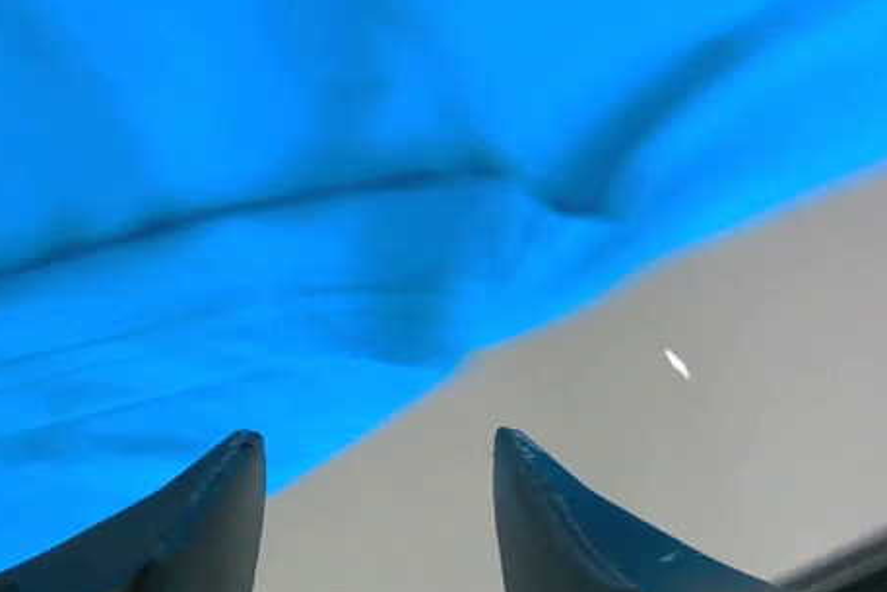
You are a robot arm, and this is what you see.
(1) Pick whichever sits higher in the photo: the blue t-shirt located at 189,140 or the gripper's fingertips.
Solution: the blue t-shirt located at 189,140
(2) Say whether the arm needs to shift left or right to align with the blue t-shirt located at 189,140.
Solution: left
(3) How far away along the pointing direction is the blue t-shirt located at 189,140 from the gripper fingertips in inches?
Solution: 2.9 inches
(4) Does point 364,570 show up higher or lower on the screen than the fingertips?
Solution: lower
